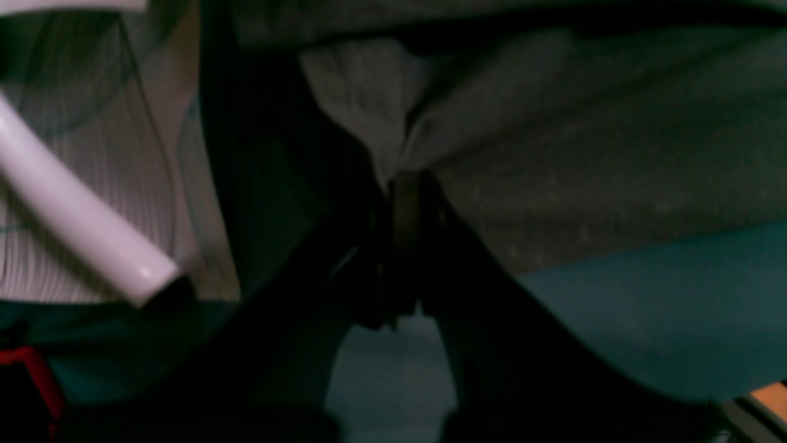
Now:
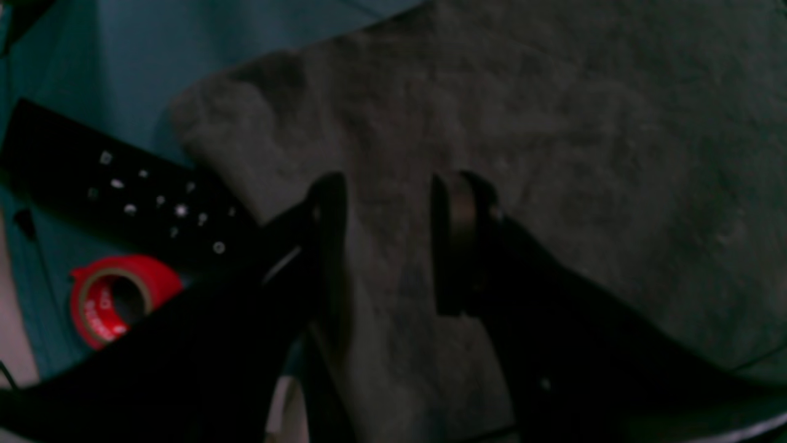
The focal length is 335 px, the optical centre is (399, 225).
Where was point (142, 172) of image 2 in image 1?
out of view
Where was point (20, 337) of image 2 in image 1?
out of view
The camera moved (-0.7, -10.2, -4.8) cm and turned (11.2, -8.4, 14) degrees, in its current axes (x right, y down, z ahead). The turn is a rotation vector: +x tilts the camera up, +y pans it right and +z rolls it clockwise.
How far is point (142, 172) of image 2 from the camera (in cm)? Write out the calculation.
Match in image 1: out of view, so can't triangulate
Depth ≈ 15.6 cm
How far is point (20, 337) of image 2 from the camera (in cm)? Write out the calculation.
Match in image 1: out of view, so can't triangulate
Depth ≈ 18.6 cm
